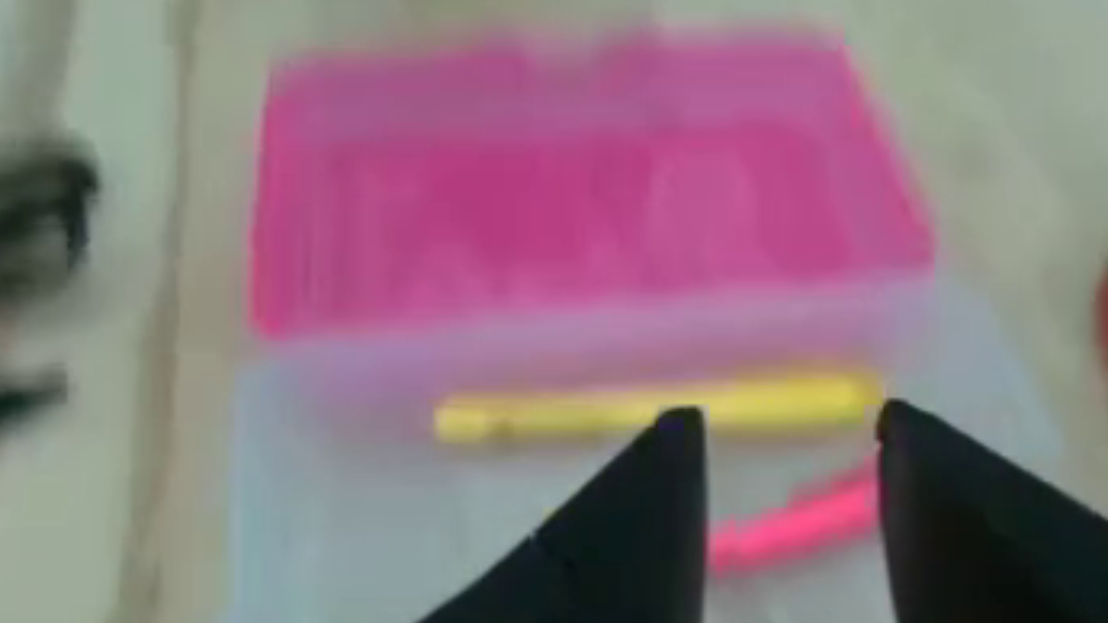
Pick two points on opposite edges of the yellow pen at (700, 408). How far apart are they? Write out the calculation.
True size ≈ 13.8 cm
Opposite edges: (434, 428), (880, 395)
Size in the image = √((880 − 434)² + (428 − 395)²) = 447 px
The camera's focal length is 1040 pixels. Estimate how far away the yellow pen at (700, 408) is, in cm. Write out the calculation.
Depth = focal length × true size / size in the image = 1040 × 13.8 / 447 = 32.1 cm
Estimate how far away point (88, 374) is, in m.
0.315
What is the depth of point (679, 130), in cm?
40.9
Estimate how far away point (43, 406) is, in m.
0.306
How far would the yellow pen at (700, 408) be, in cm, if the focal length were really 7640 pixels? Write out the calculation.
Depth = focal length × true size / size in the image = 7640 × 13.8 / 447 = 235.9 cm
